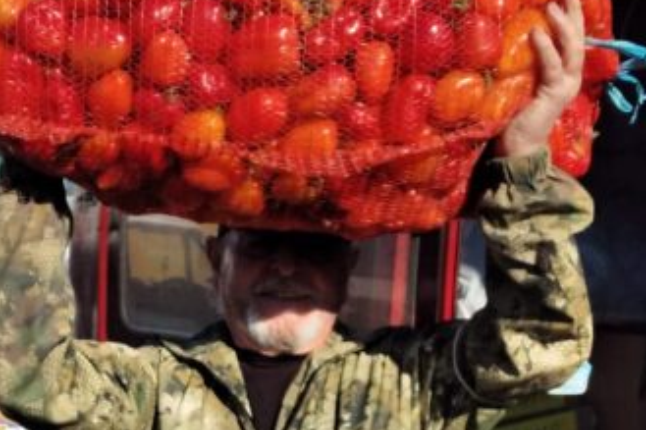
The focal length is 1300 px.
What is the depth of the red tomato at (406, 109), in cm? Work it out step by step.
Edge pixels: (406, 75), (406, 143)
Real size ≈ 10.2 cm
Apparent size = 143 − 75 = 68 px
Depth = focal length × real size ÷ apparent size = 1300 × 10.2 ÷ 68 = 195.0 cm
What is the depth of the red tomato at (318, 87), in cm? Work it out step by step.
Edge pixels: (289, 91), (355, 90)
Real size ≈ 9.8 cm
Apparent size = √((355 − 289)² + (91 − 90)²) = 66 px
Depth = focal length × real size ÷ apparent size = 1300 × 9.8 ÷ 66 = 193.0 cm
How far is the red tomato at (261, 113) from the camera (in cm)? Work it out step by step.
Edge pixels: (225, 116), (288, 116)
Real size ≈ 9.4 cm
Apparent size = 288 − 225 = 63 px
Depth = focal length × real size ÷ apparent size = 1300 × 9.4 ÷ 63 = 194.0 cm
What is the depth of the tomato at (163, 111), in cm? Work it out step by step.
Edge pixels: (133, 111), (186, 111)
Real size ≈ 7.9 cm
Apparent size = 186 − 133 = 53 px
Depth = focal length × real size ÷ apparent size = 1300 × 7.9 ÷ 53 = 193.8 cm
